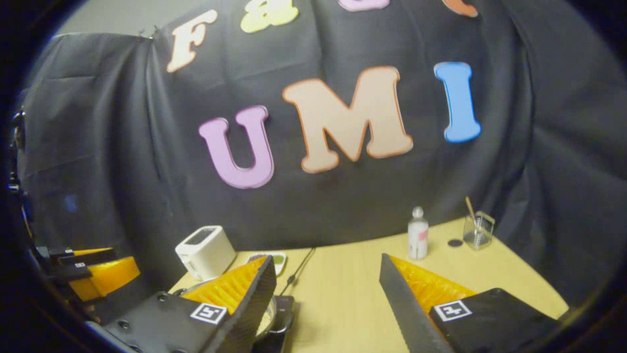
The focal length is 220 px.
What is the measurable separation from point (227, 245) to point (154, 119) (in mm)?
645

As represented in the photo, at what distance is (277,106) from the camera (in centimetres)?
64.0

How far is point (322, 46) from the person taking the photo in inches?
22.24

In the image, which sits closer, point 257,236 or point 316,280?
point 316,280

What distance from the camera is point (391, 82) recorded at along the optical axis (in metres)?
0.57

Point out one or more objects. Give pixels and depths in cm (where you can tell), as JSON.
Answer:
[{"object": "tabletop", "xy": [360, 296], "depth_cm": 48.2}, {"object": "glass holder", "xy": [478, 229]}, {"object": "bottle", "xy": [417, 234], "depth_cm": 54.4}]

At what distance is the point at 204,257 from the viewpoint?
56.7cm

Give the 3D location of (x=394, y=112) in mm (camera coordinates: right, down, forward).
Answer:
(249, -224, 597)

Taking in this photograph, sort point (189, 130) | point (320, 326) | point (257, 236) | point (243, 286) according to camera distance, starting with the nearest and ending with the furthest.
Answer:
1. point (243, 286)
2. point (320, 326)
3. point (189, 130)
4. point (257, 236)

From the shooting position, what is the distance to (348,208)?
0.72 metres

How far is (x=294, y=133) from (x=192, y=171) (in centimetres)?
43.9

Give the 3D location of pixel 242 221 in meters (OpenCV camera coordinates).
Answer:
(-0.277, 0.201, 0.781)

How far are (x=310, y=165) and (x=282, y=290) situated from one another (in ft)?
1.51

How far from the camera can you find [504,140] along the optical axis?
55.4 cm

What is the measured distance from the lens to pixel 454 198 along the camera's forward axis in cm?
66.5

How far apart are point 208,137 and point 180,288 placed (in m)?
0.62

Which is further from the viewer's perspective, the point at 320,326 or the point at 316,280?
the point at 316,280

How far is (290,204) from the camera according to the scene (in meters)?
0.74
